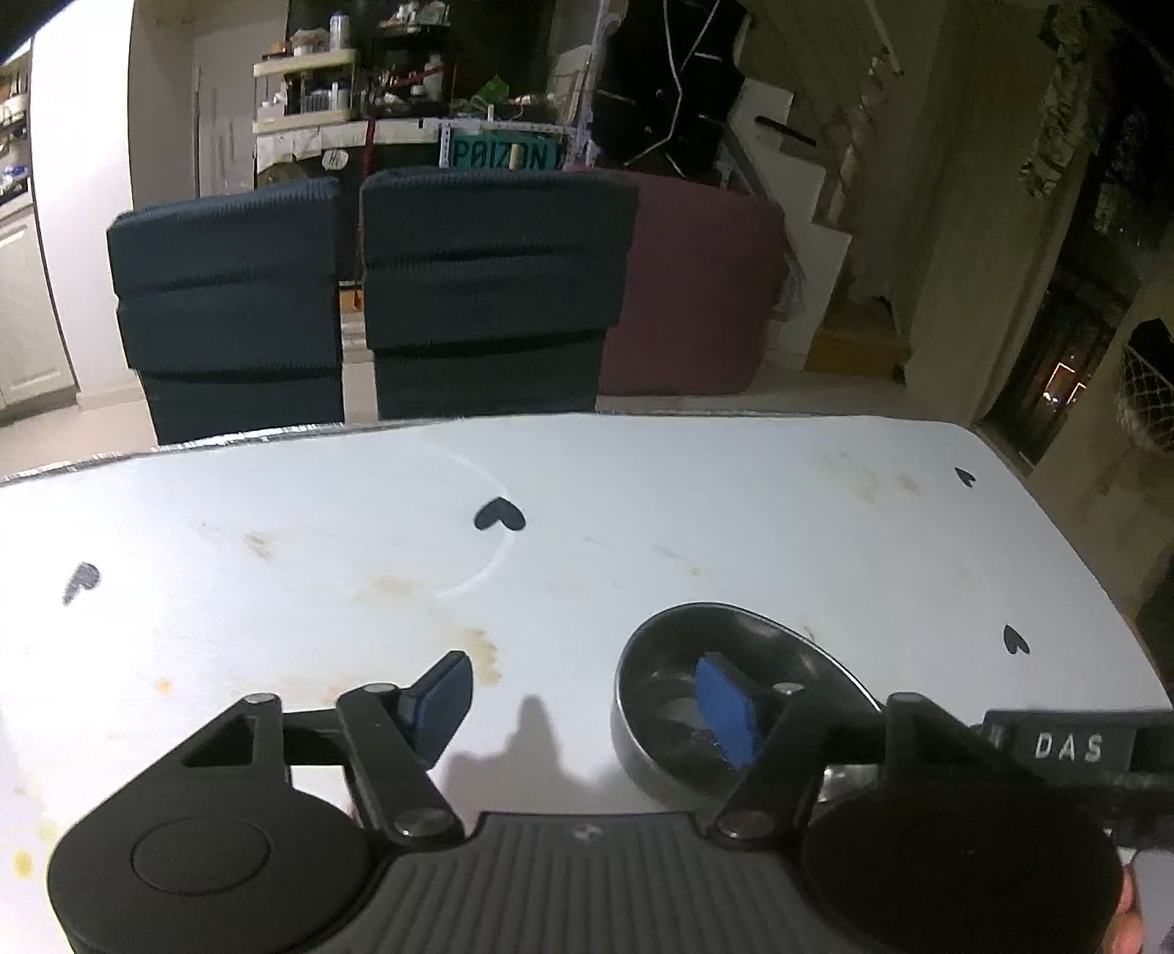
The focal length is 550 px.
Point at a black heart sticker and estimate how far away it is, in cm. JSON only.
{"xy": [499, 511], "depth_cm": 28.2}
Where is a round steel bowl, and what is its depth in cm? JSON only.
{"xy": [682, 753], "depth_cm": 19.3}
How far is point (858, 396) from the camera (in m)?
2.11
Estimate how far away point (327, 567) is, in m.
0.24
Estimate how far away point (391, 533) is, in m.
0.26
